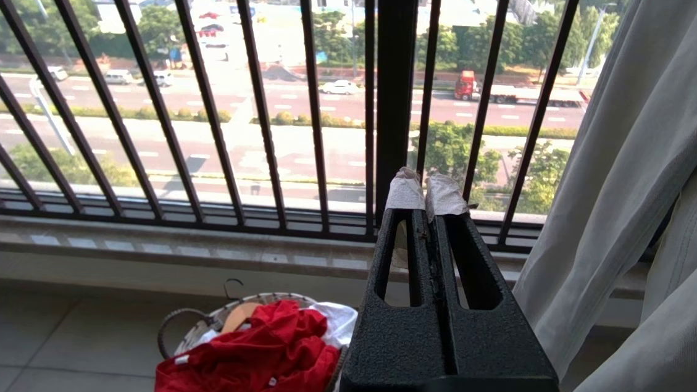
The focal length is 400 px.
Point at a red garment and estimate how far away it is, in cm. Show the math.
Position in the image: (279, 350)
Opposite edges: (182, 354), (338, 356)
Size in pixels = √((338 - 182)² + (356 - 354)²) = 156 px
Actual size ≈ 27.5 cm
Distance = focal length · actual size / size in pixels = 400 · 27.5 / 156 = 70.5 cm
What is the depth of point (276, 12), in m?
0.852
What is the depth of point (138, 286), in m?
1.382
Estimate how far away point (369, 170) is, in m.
1.101
